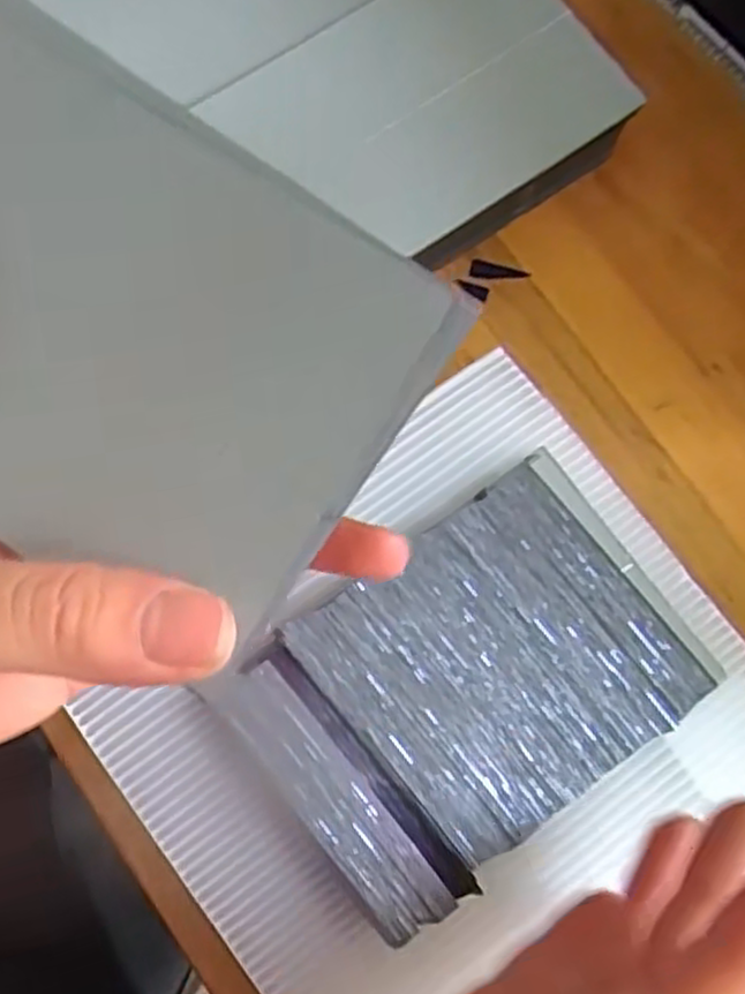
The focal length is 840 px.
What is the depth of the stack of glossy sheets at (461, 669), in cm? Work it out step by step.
Opposite edges: (294, 815), (630, 569)
True size ≈ 10.9 cm
Size in pixels = √((630 - 294)² + (815 - 569)²) = 416 px
Depth = focal length · true size / size in pixels = 840 · 10.9 / 416 = 22.0 cm
